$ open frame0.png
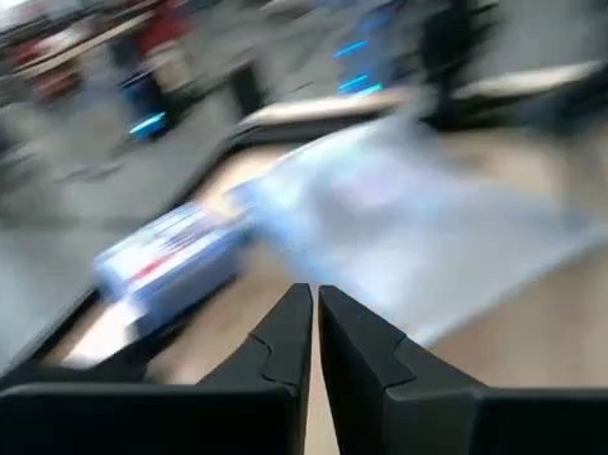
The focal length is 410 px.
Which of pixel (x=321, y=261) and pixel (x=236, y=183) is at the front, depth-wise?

pixel (x=321, y=261)

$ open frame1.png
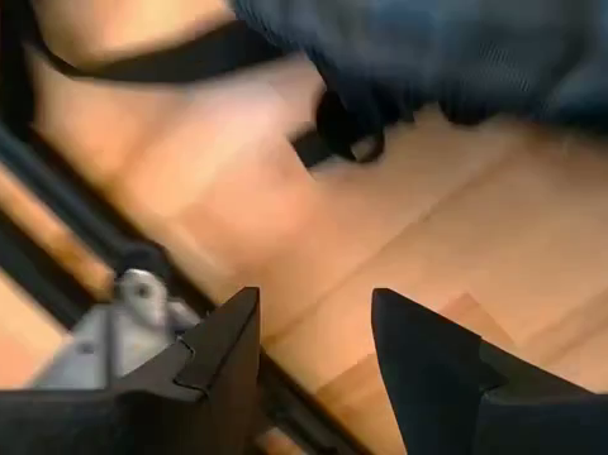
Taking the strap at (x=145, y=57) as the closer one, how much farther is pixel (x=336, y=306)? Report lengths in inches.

1.4

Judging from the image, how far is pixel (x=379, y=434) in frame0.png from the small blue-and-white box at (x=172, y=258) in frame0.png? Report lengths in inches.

16.0

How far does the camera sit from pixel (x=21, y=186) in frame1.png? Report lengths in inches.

8.8

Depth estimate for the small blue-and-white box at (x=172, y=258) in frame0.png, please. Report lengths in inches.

17.3

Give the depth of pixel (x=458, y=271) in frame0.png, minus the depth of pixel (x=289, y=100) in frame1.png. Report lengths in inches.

7.3

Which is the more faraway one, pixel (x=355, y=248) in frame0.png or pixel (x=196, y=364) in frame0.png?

pixel (x=355, y=248) in frame0.png

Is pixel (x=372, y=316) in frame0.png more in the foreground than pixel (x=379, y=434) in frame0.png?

Nope.

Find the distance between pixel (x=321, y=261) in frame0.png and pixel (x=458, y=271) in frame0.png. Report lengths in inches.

5.5

